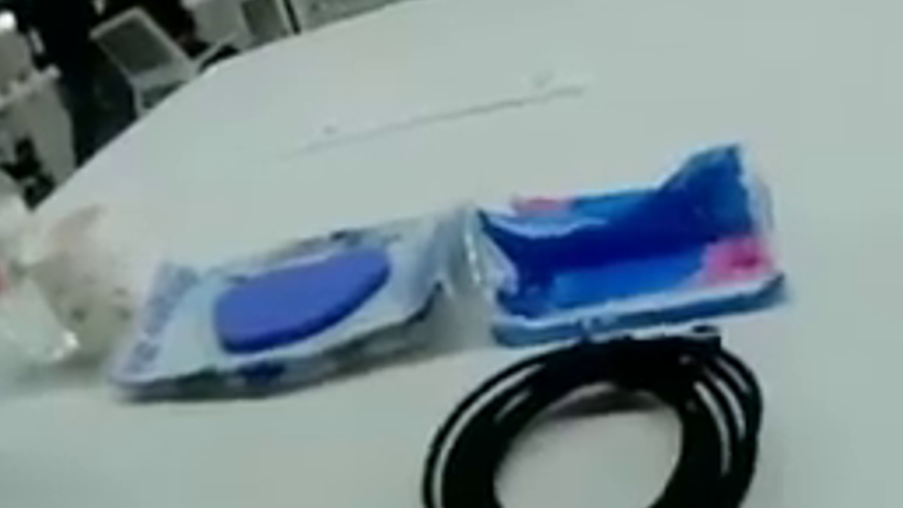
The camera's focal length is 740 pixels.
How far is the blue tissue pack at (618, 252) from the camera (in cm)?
34.3
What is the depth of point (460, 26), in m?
0.841
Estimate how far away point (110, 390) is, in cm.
38.9
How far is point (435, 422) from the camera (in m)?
0.297
